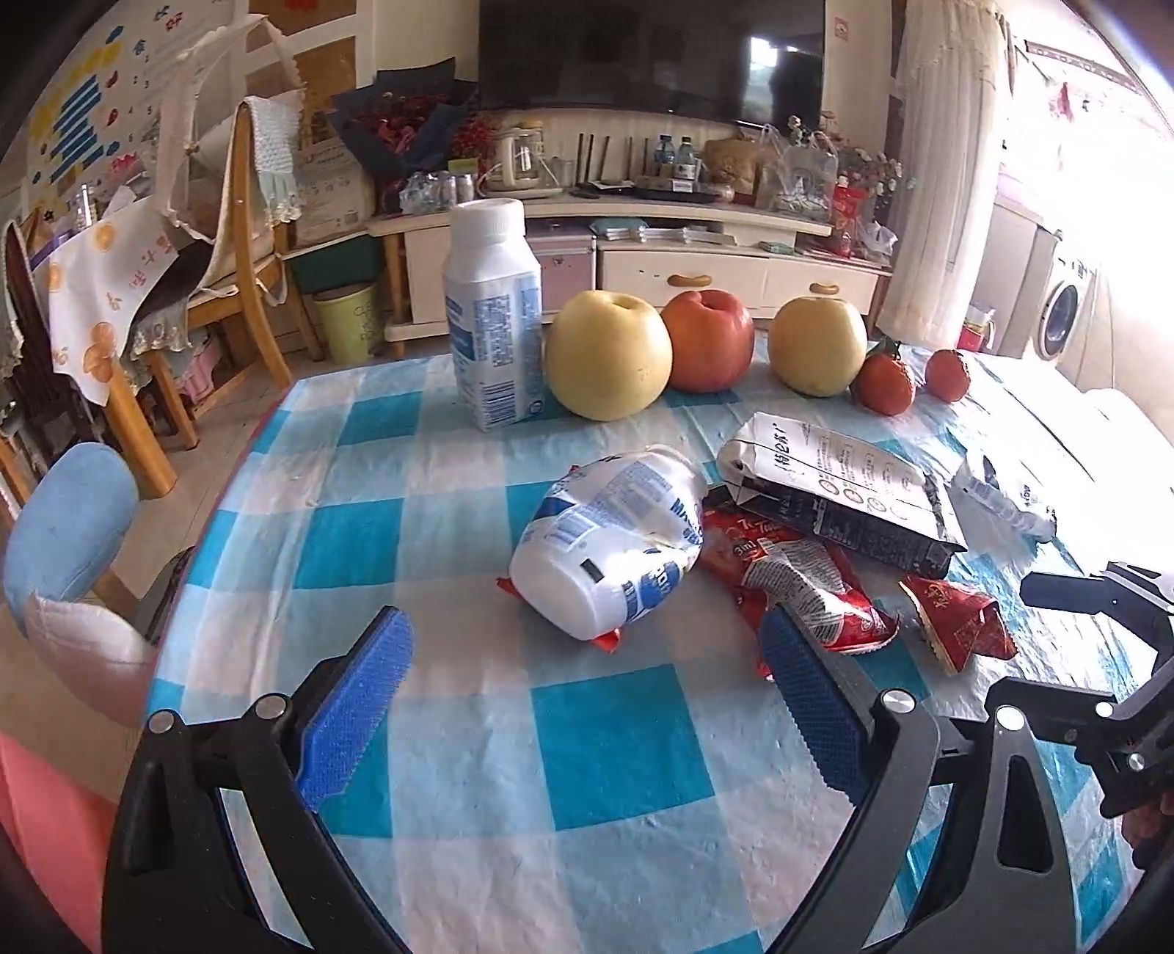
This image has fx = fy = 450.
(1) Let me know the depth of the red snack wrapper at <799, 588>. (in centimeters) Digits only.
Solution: 15.7
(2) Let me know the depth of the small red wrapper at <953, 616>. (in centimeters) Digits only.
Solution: 14.7
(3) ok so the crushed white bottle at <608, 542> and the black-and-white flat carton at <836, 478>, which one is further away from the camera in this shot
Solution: black-and-white flat carton
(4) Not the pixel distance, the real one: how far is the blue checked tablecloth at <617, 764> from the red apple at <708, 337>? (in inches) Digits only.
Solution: 9.8
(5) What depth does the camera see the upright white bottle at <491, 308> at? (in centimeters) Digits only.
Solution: 22.1
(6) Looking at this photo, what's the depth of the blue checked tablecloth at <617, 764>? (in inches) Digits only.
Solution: 5.4
